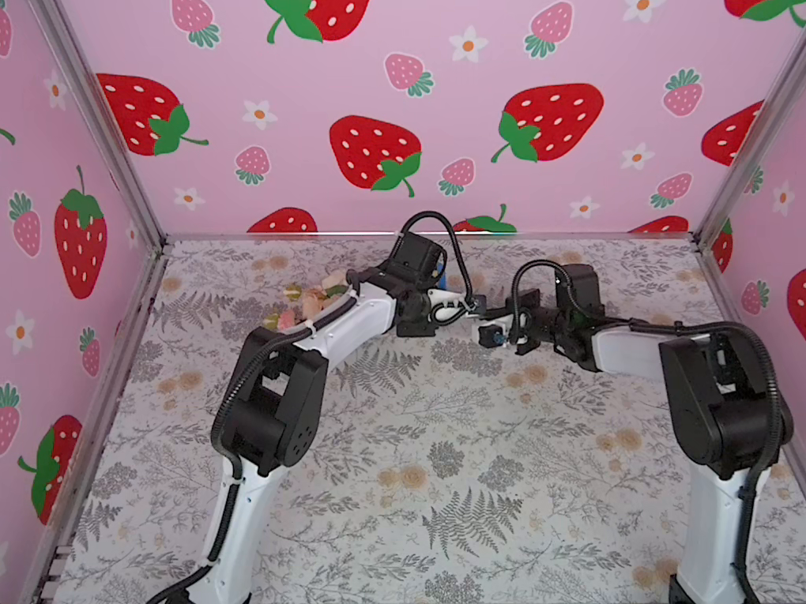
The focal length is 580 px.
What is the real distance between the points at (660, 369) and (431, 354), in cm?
49.0
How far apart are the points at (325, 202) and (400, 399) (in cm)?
45.7
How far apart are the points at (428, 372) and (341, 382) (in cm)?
15.5
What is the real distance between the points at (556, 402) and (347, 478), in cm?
37.5
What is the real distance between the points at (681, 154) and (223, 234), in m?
0.960
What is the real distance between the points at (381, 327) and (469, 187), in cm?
53.0
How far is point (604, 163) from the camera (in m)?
1.133
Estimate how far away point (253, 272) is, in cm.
117.5
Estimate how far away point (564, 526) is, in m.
0.856
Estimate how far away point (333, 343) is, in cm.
63.9
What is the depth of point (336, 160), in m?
1.130
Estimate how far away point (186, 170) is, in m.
1.133
